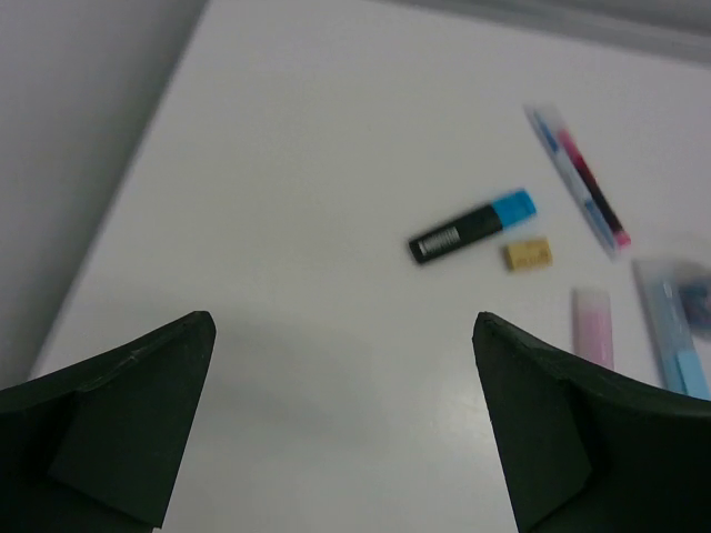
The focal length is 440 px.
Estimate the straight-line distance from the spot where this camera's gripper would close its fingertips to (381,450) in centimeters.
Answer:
20.4

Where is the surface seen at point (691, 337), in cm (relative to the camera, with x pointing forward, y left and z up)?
(32.7, -25.4, -5.0)

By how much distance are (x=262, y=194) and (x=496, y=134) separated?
0.695 feet

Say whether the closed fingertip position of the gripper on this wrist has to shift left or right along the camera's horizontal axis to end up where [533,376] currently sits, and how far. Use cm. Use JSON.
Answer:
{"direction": "right", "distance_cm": 4.6}

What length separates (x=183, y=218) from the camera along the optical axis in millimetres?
374

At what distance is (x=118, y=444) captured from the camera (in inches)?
3.63

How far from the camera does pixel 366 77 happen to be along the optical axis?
404mm

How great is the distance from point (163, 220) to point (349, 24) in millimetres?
258

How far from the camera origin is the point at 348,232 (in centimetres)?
36.4

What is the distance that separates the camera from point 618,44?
414 millimetres

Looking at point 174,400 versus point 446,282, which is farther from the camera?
point 446,282

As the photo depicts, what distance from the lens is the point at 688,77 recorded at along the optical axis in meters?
0.390

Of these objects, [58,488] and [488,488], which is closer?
[58,488]

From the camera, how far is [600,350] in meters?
0.318

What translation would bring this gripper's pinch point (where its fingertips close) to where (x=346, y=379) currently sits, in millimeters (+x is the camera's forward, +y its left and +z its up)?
(182, 4, -66)

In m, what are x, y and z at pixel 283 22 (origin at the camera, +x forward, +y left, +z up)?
(0.426, 0.074, 0.247)

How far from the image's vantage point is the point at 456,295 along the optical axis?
346 mm

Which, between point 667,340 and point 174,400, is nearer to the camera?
point 174,400

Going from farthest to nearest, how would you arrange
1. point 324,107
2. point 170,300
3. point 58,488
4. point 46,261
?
point 46,261
point 324,107
point 170,300
point 58,488

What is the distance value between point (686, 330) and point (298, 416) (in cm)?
29.7

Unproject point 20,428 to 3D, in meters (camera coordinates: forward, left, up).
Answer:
(0.066, 0.052, -0.024)

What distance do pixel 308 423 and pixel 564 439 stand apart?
26.4 centimetres

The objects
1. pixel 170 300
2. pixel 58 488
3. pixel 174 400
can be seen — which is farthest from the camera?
pixel 170 300

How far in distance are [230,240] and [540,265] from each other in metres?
0.254

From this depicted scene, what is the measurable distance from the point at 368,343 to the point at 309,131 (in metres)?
0.197

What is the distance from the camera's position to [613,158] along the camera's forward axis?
0.371 metres

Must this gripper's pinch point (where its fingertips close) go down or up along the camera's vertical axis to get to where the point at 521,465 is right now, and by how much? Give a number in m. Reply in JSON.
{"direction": "down", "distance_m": 0.032}
